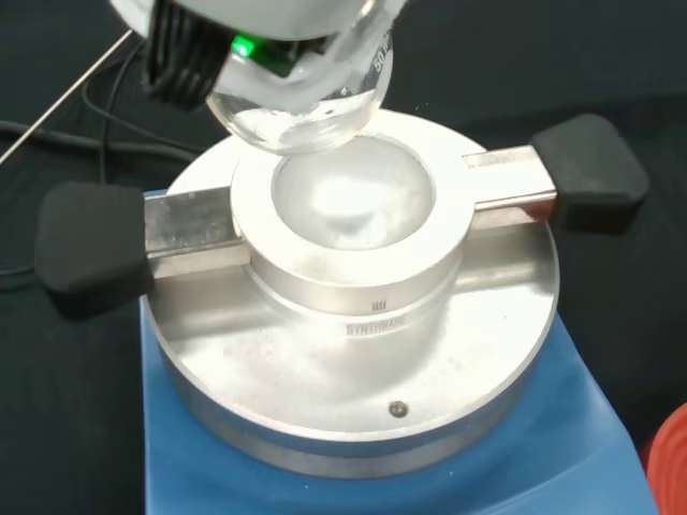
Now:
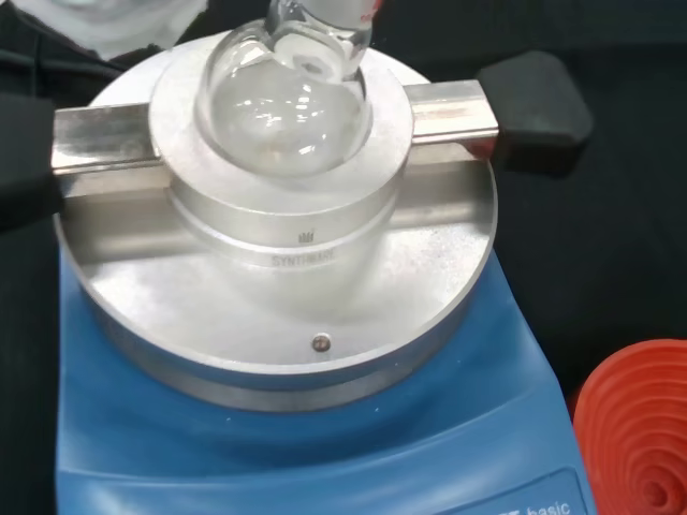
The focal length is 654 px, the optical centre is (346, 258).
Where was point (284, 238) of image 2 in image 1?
[358, 307]
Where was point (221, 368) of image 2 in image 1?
[304, 436]
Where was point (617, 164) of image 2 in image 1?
[667, 213]
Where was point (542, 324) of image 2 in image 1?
[605, 377]
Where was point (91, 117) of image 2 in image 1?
[177, 203]
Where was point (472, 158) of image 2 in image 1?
[532, 220]
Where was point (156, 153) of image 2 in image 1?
[237, 234]
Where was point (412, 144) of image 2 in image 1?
[475, 211]
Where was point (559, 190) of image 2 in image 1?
[611, 241]
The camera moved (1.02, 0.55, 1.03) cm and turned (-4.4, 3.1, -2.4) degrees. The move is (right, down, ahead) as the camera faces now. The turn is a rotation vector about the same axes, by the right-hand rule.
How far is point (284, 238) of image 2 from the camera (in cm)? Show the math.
Match in image 1: (358, 307)
Lens distortion: small
With the camera's turn undone = (358, 307) rotated by (4.4, -3.1, 2.4) degrees = (322, 256)
Shift in x = 322 − 284 = 38 px
Pixels from centre = 322 − 346 = -24 px
Depth = (focal length × move right − pixels from centre × move ahead) / shift = (654 × 1.02 − (-24) × 1.03) / 38 = (667.08 − (-24.72)) / 38 = 691.8 / 38 = 18.2 cm
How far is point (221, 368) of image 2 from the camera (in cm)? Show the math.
Match in image 1: (304, 436)
Lens distortion: small
With the camera's turn undone = (304, 436) rotated by (4.4, -3.1, 2.4) degrees = (263, 381)
Shift in x = 263 − 221 = 42 px
Pixels from centre = 263 − 346 = -83 px
Depth = (focal length × move right − pixels from centre × move ahead) / shift = (654 × 1.02 − (-83) × 1.03) / 42 = (667.08 − (-85.49)) / 42 = 752.57 / 42 = 17.9 cm
